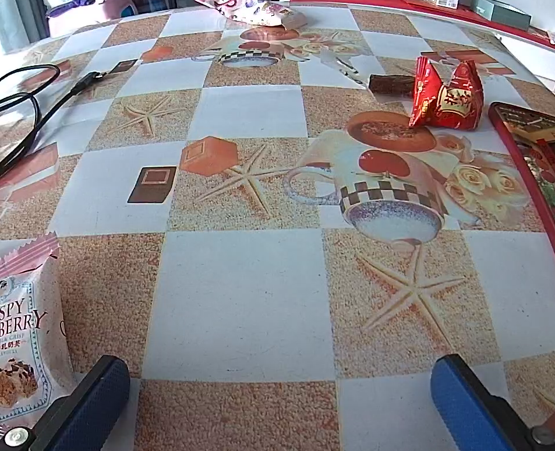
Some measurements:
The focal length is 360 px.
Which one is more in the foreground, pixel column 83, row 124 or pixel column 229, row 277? Pixel column 229, row 277
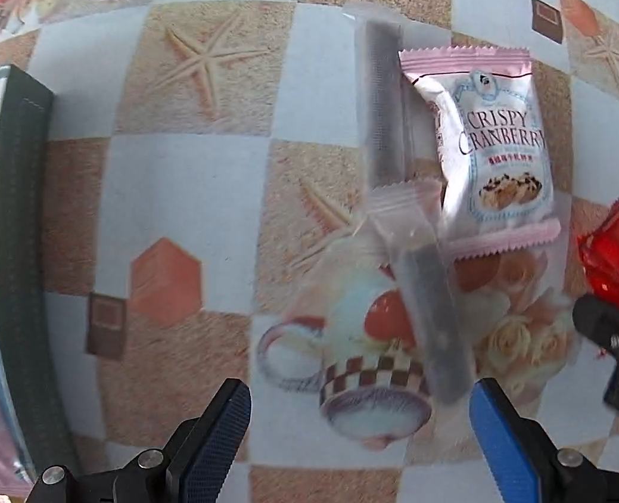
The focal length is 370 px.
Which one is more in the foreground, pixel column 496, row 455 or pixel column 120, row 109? Pixel column 496, row 455
